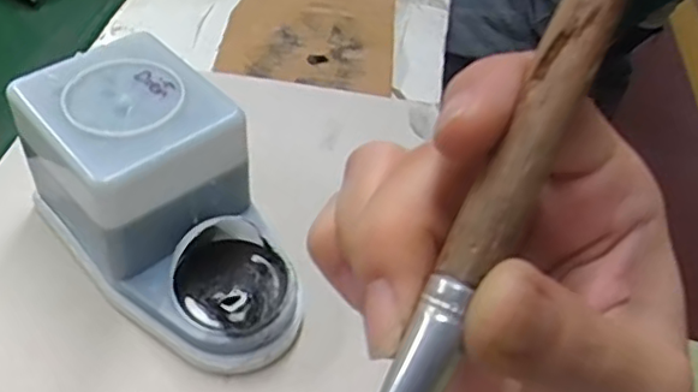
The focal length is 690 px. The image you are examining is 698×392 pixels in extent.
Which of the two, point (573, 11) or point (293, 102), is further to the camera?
point (293, 102)

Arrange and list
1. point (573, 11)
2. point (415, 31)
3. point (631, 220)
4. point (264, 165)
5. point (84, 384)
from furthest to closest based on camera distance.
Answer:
point (415, 31) > point (264, 165) > point (84, 384) > point (631, 220) > point (573, 11)

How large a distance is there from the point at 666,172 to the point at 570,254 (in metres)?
1.788

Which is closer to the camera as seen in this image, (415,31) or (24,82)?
(24,82)

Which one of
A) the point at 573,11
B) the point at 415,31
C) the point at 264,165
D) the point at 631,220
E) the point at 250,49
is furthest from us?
the point at 415,31

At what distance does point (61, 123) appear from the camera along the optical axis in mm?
357

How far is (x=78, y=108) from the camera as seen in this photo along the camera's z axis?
0.366m

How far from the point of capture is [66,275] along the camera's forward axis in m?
0.406

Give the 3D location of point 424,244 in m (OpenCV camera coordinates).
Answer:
(0.014, 0.009, 0.134)

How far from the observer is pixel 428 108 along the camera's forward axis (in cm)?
54.8

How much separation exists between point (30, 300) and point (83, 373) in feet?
0.190

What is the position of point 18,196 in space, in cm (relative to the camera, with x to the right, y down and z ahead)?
(-21.4, 0.0, 43.4)

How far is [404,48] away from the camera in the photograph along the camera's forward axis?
615 millimetres

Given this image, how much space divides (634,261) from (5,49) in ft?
1.870

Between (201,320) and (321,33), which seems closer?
(201,320)

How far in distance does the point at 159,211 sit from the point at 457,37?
80.3 cm

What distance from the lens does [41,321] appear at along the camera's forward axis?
388 millimetres

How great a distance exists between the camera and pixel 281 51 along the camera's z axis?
1.909ft

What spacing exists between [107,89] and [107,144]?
1.82 inches

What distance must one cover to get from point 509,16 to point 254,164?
2.185 ft

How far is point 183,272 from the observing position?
0.393 meters

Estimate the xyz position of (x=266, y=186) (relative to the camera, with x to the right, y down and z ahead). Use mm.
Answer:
(-59, -7, 486)

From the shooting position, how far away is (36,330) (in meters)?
0.385
